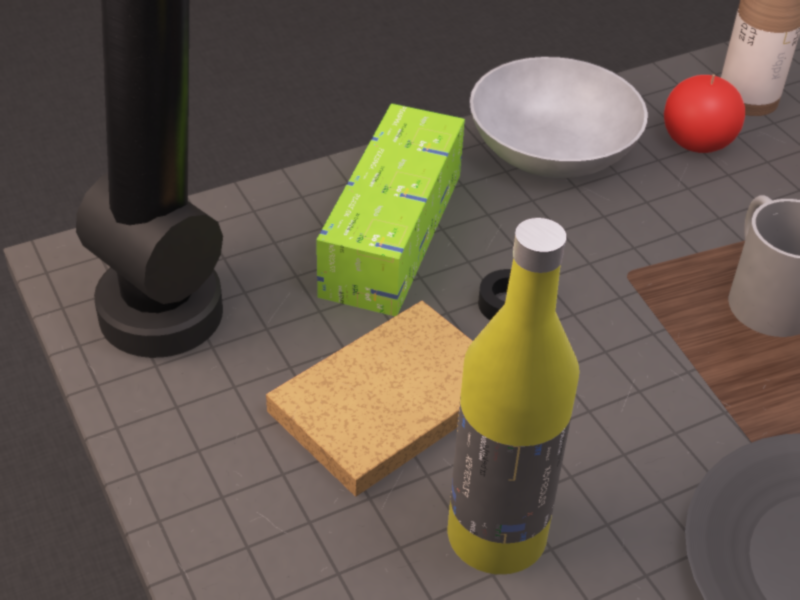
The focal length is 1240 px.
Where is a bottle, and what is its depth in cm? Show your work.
Location: (514, 415)
Endpoints: (461, 390), (573, 401)
Size in pixels = sqrt((573 - 461)^2 + (401 - 390)^2) = 113 px
Actual size ≈ 7.3 cm
Distance from the camera = focal length * actual size / size in pixels = 1240 * 7.3 / 113 = 80.1 cm
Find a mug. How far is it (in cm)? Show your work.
Location: (769, 269)
Endpoints: (764, 196), (764, 333)
Size in pixels = 333 - 196 = 137 px
Actual size ≈ 12.3 cm
Distance from the camera = focal length * actual size / size in pixels = 1240 * 12.3 / 137 = 111.3 cm
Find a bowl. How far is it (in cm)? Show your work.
Location: (557, 116)
Endpoints: (473, 117), (646, 117)
Size in pixels = 646 - 473 = 173 px
Actual size ≈ 17.5 cm
Distance from the camera = focal length * actual size / size in pixels = 1240 * 17.5 / 173 = 125.4 cm
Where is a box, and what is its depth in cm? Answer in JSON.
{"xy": [377, 397], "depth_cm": 100.7}
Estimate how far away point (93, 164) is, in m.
2.315
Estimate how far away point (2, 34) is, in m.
2.620
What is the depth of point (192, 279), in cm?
103.0
